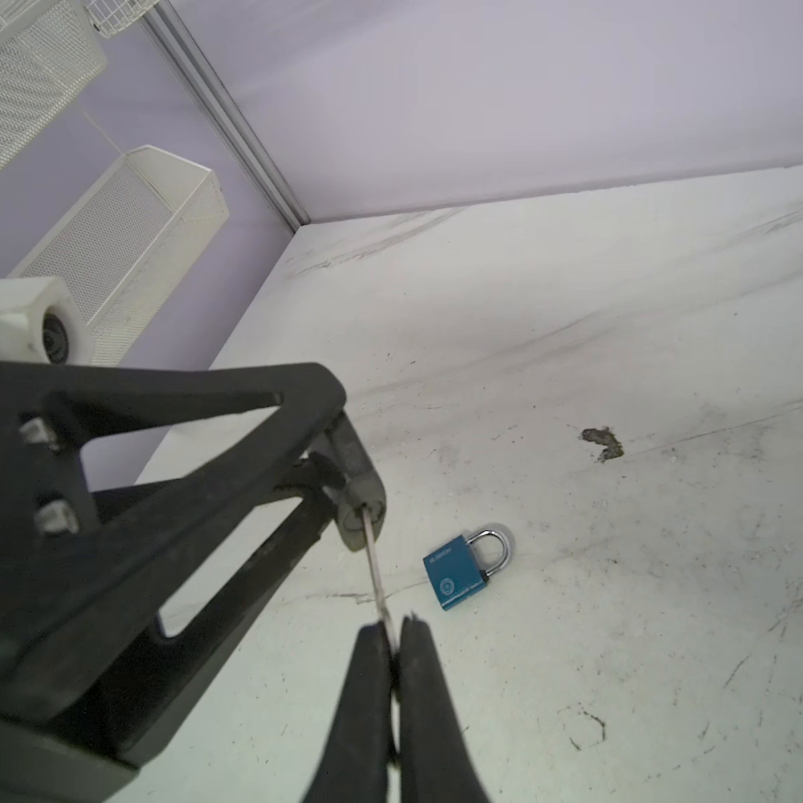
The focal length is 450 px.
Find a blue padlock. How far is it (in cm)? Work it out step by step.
Position in the image: (457, 578)
Endpoints: (432, 585), (508, 539)
Span in the image = √((508 − 432)² + (585 − 539)²) = 89 px
Physical span ≈ 6.3 cm
Depth = focal length × physical span ÷ span in the image = 450 × 6.3 ÷ 89 = 31.9 cm
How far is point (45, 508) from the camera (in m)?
0.07
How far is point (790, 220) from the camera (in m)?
0.36
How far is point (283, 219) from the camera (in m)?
0.76
